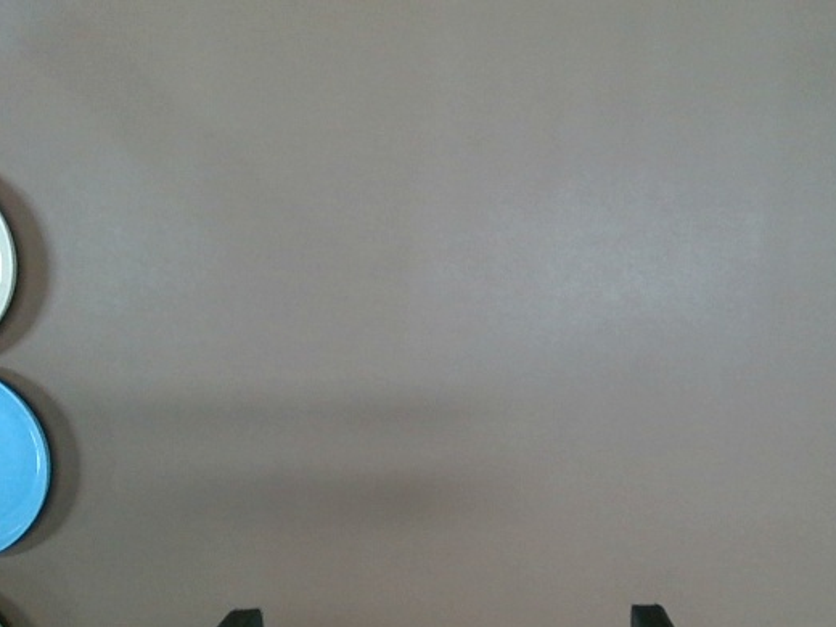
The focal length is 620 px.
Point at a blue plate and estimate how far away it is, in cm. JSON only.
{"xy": [10, 446], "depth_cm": 61.6}
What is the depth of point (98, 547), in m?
0.633
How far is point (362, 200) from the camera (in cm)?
59.0
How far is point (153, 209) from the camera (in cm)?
59.5
